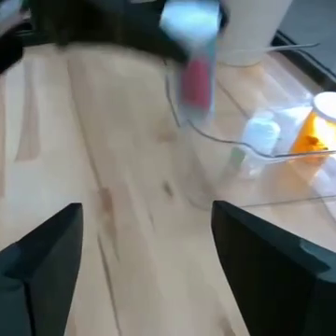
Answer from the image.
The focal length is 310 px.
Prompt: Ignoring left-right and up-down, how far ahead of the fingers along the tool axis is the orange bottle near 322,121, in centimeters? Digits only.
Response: 21

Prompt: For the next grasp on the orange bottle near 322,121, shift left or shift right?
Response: right

